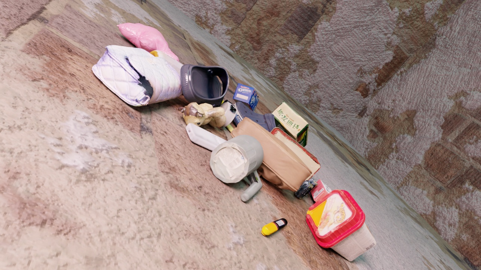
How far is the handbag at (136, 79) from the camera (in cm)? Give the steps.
Edges: (106, 46), (180, 95)
Physical size across the view ≈ 18.3 cm
Apparent size = sqrt((180 - 106)^2 + (95 - 46)^2) = 89 px
Focal length ≈ 340 px
Depth = focal length * physical size / apparent size = 340 * 18.3 / 89 = 69.9 cm
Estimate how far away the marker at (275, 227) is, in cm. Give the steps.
Edges: (261, 233), (286, 220)
Physical size across the view ≈ 5.3 cm
Apparent size = sqrt((286 - 261)^2 + (233 - 220)^2) = 28 px
Depth = focal length * physical size / apparent size = 340 * 5.3 / 28 = 64.4 cm
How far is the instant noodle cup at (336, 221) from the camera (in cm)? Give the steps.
Edges: (321, 198), (359, 255)
Physical size across the view ≈ 15.3 cm
Apparent size = sqrt((359 - 321)^2 + (255 - 198)^2) = 69 px
Depth = focal length * physical size / apparent size = 340 * 15.3 / 69 = 75.4 cm
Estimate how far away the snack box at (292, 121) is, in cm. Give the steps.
Edges: (272, 112), (306, 142)
Physical size across the view ≈ 15.7 cm
Apparent size = sqrt((306 - 272)^2 + (142 - 112)^2) = 45 px
Depth = focal length * physical size / apparent size = 340 * 15.7 / 45 = 118.6 cm
